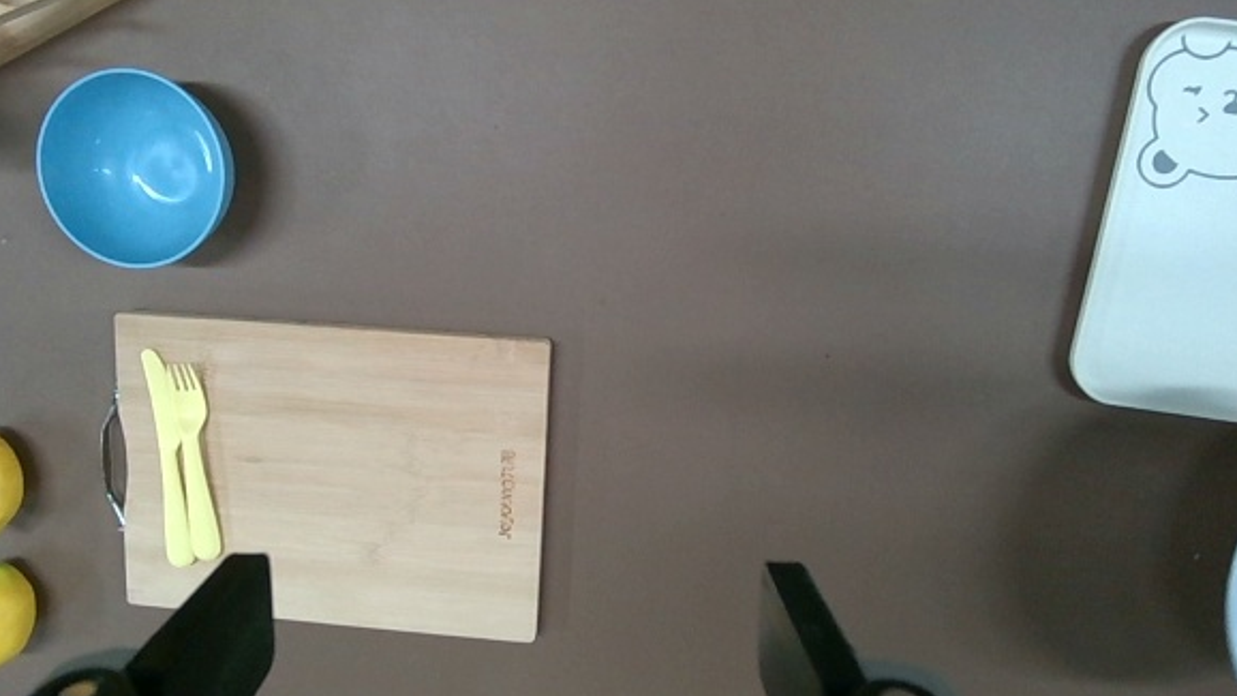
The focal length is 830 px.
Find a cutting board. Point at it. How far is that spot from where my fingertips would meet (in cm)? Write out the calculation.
Where the fingertips would meet: pixel (517, 607), depth ≈ 16.4 cm
Cutting board: pixel (375, 457), depth ≈ 62.5 cm
Forward = object depth − fingertip depth = 62.5 − 16.4 = 46.1 cm
Right of the fingertips ≈ -13.6 cm
Down from the fingertips ≈ 6.1 cm
Total distance = √(forward² + right² + down²) = √(46.1² + (-13.6)² + 6.1²) = 48.4 cm
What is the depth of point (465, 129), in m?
0.593
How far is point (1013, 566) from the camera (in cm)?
61.8
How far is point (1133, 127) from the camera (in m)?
0.560
